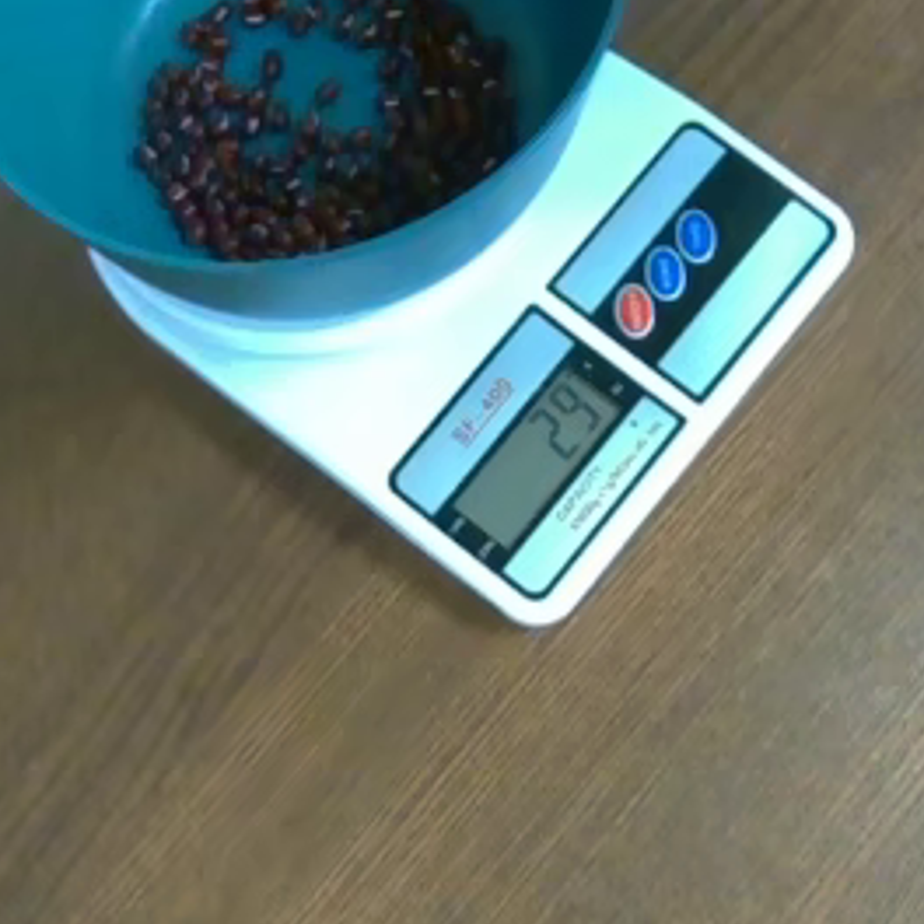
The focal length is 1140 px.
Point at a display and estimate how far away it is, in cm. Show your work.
Pixel: (572, 418)
Edge pixels: (481, 526), (594, 388)
Apparent size = √((594 - 481)² + (526 - 388)²) = 178 px
Physical size ≈ 5.1 cm
Depth = focal length · physical size / apparent size = 1140 · 5.1 / 178 = 32.7 cm
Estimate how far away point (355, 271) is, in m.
0.258
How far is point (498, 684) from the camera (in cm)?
32.6
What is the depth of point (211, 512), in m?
0.347
